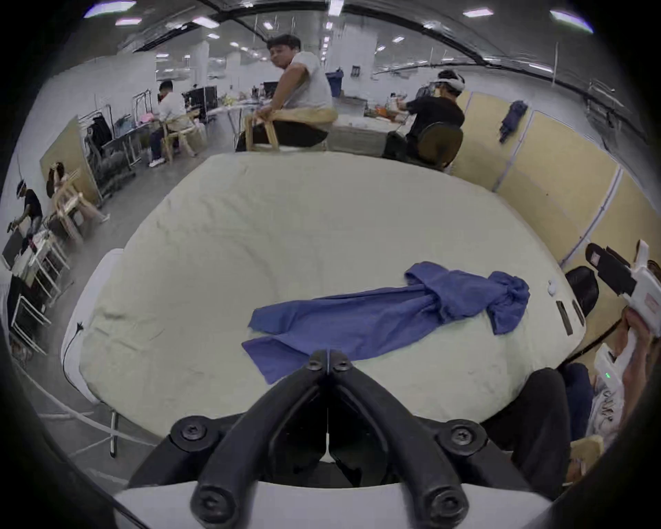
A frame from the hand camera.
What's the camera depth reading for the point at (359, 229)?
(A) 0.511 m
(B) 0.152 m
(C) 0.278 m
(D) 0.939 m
A
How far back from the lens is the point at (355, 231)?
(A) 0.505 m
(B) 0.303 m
A
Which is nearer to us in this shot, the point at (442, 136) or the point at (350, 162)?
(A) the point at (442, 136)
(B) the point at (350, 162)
B
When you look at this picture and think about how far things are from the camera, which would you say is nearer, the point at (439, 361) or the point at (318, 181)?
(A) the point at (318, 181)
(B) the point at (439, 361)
B
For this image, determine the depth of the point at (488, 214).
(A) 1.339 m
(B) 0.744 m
B
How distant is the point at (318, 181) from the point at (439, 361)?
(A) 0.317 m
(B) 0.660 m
B
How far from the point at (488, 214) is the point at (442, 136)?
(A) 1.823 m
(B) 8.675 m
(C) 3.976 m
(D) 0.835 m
D
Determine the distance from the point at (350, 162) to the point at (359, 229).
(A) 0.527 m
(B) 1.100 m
A
